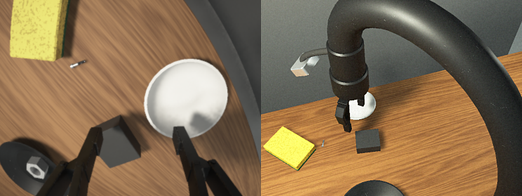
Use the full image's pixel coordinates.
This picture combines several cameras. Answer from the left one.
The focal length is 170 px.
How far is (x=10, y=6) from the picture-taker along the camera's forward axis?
0.173 m

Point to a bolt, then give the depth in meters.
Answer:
(77, 64), 0.201 meters

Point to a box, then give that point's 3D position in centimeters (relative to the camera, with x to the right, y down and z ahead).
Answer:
(118,142), at (-1.6, 5.9, 21.6)

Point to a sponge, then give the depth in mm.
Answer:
[41, 13], 157 mm

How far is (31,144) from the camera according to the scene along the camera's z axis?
0.265 m

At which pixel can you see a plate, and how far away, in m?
(17, 166), 0.288 m

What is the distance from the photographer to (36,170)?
27.5cm

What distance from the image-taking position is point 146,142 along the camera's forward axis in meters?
0.249

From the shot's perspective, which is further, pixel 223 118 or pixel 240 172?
pixel 240 172

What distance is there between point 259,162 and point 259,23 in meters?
0.486

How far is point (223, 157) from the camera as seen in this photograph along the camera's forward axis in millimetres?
258

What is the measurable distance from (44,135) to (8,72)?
0.121 m

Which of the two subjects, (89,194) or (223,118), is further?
(89,194)

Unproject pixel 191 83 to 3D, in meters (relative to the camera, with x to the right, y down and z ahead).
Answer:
(0.077, -0.018, 0.205)

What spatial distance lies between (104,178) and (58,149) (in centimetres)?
10.1

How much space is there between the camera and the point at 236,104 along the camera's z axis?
216 millimetres

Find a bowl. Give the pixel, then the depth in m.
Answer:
[186, 98], 0.213 m

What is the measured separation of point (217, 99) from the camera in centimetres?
19.8

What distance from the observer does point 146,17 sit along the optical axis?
0.591 ft

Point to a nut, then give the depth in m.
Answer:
(38, 164), 0.256 m

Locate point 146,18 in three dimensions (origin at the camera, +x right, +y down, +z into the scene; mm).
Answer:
(17, -92, 181)

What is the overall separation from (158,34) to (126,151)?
156mm
